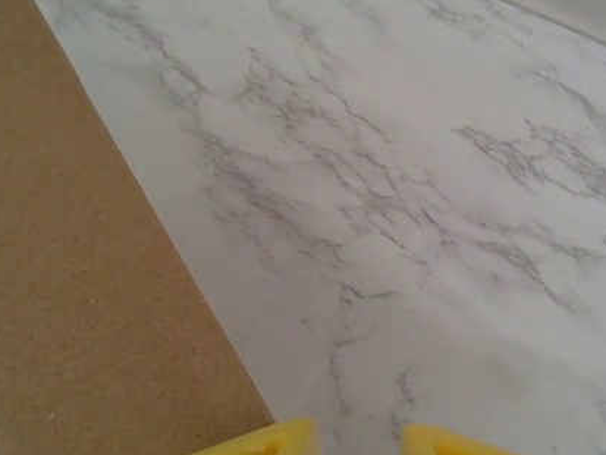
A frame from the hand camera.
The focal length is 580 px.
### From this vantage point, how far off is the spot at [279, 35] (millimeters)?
Roughly 419 mm

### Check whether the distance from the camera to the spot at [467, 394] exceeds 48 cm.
No

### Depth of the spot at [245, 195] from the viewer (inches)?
Roughly 13.1 in

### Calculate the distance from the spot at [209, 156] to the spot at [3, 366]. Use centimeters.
Roughly 24.0 cm

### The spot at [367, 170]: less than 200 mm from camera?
No

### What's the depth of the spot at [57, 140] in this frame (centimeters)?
Roughly 15.3 cm

